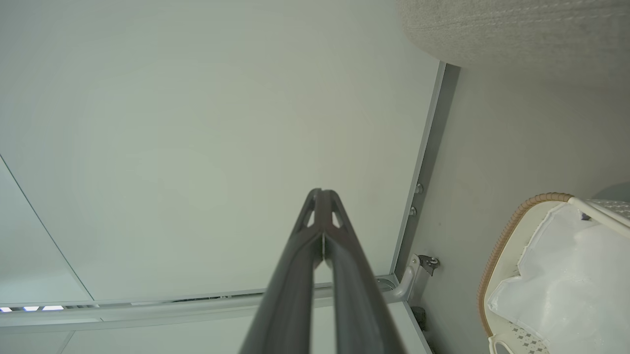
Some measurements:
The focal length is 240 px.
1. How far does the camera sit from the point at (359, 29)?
I'd say 22.4 inches.
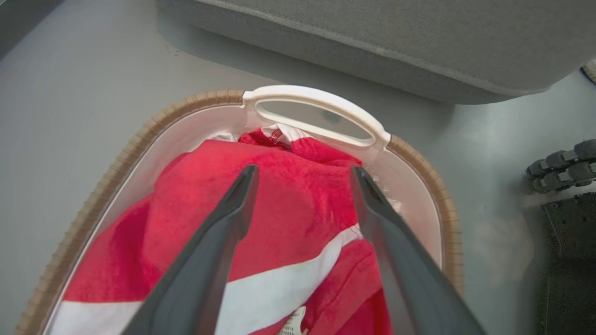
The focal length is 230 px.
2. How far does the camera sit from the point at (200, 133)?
I'd say 7.8 inches.
